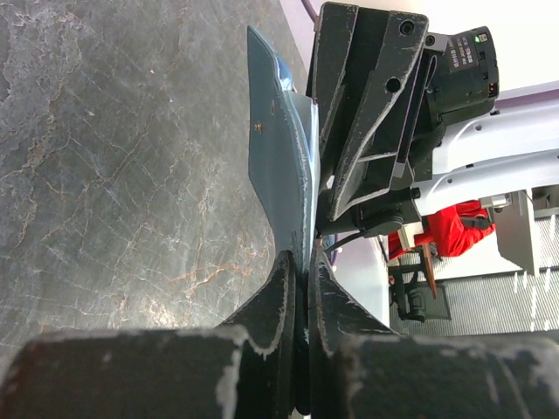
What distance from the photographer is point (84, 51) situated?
22.3 cm

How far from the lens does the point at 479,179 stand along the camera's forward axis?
15.45 inches

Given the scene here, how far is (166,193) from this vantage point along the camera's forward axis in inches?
10.46

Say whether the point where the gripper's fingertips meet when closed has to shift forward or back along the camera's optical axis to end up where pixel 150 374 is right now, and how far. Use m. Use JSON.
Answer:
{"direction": "back", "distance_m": 0.117}

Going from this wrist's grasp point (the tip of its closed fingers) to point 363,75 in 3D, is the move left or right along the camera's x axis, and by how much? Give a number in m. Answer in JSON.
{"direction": "right", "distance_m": 0.037}

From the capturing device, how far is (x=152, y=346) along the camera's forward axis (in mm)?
34

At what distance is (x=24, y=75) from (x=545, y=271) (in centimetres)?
504.0

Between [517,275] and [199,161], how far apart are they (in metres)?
4.792

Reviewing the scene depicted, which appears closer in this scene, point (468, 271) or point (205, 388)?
point (205, 388)

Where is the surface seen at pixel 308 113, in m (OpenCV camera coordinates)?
(0.011, -0.037, 0.145)

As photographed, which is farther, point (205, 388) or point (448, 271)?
point (448, 271)

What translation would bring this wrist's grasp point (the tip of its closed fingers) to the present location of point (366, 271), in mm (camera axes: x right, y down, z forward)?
(178, 113, 652)

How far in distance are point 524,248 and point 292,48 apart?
890 millimetres

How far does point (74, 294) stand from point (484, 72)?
0.301 metres

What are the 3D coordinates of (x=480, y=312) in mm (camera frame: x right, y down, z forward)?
(2274, 1168, 4076)

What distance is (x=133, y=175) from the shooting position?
241 mm

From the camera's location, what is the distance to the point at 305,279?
0.112 metres

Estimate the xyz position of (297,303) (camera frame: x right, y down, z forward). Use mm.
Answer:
(5, 23, 91)

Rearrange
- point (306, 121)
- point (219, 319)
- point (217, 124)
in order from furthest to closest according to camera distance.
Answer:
point (217, 124)
point (219, 319)
point (306, 121)

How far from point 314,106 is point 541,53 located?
67.5cm

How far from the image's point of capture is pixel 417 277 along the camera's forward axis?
13.036 feet

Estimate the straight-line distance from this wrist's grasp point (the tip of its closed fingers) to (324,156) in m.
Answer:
0.067

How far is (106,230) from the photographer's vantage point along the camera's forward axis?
216mm

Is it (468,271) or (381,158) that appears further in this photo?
(468,271)

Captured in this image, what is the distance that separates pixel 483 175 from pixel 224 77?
28.9 cm

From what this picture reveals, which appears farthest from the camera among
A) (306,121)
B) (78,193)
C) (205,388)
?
(78,193)

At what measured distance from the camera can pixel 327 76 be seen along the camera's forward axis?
20.2 cm
